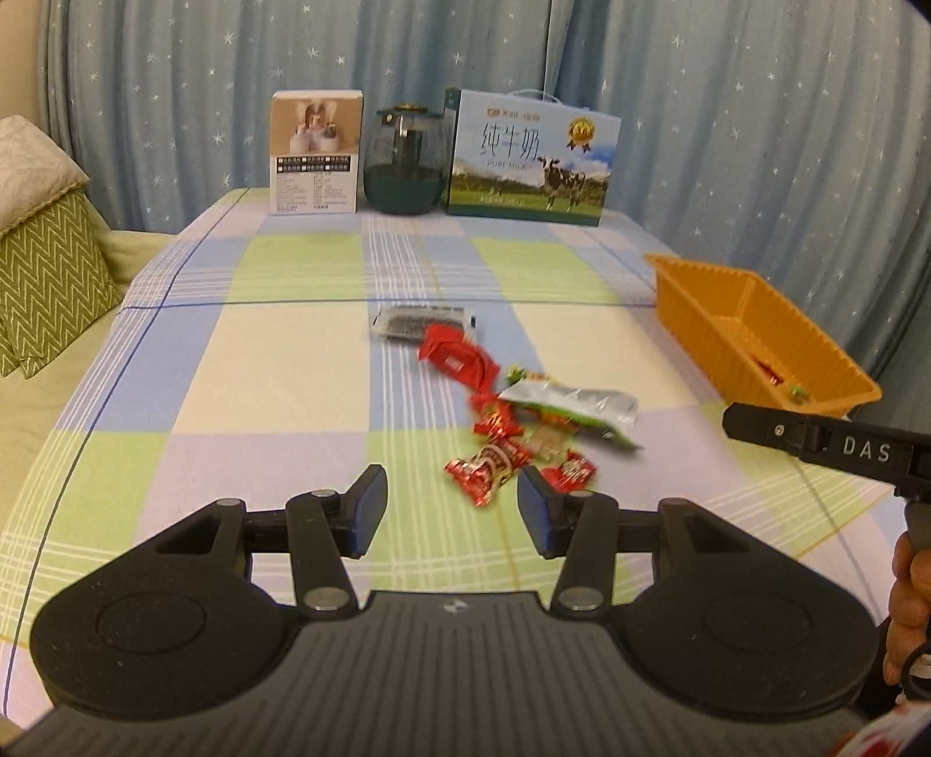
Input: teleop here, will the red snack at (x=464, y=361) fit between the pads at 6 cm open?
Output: Yep
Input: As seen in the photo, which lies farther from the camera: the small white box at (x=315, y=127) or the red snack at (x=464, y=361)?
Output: The small white box
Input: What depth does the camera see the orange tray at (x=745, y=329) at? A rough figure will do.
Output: 49 cm
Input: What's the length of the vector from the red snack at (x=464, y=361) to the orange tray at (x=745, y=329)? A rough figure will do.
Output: 42 cm
